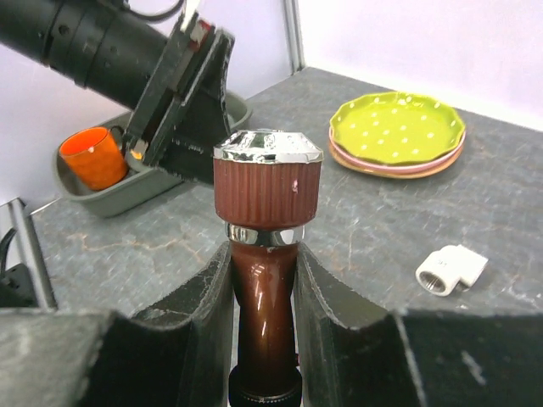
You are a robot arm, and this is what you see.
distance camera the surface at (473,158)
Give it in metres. Approx. 0.493 metres
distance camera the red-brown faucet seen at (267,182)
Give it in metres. Approx. 0.100 metres
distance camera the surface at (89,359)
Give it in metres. Approx. 0.031 metres
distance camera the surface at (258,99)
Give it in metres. Approx. 0.761 metres
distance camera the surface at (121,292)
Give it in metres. Approx. 0.429 metres
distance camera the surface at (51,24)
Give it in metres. Approx. 0.182 metres
